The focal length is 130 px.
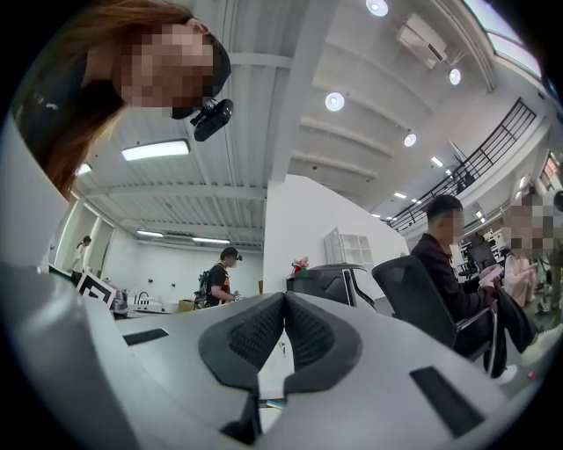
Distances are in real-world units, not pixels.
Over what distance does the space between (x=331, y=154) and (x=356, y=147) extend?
4.175 ft

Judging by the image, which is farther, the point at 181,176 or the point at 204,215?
the point at 204,215

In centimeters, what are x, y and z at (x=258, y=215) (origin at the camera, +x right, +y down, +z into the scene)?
(-65.7, -27.2, 336.0)

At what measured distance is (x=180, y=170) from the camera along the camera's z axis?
1.918 meters

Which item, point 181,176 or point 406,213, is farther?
point 406,213

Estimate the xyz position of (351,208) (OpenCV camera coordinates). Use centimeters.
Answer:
(187.1, -49.1, 346.0)

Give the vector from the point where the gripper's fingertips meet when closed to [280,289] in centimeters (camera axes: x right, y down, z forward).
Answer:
(-3.3, 62.2, 123.9)

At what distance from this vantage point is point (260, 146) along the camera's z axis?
5.569 ft

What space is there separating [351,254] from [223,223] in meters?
3.207

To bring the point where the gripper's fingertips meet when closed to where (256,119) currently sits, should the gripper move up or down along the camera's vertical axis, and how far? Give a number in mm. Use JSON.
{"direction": "up", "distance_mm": 1355}

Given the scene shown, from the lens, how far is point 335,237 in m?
2.426

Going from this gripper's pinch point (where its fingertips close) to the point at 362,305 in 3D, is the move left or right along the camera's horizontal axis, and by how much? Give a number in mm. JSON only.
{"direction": "right", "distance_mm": 656}

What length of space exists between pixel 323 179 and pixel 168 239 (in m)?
7.573

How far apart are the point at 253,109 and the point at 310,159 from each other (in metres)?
4.910

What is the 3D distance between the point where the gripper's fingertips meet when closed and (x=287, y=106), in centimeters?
153.1

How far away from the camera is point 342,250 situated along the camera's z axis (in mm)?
2227

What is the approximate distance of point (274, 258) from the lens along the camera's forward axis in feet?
4.866

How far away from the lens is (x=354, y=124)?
443.3 centimetres

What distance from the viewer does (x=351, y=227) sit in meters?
3.108

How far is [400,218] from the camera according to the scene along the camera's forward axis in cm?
586.3

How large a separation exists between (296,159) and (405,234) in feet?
20.752

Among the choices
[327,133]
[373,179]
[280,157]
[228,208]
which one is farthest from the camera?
[373,179]

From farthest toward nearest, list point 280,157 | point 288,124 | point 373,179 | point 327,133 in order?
point 373,179 → point 327,133 → point 280,157 → point 288,124

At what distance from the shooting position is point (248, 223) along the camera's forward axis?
12.232 ft

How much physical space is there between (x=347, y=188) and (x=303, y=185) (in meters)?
5.042

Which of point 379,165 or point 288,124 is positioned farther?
point 379,165

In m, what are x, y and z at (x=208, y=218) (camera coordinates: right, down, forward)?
(-2.114, -0.224, 3.428)
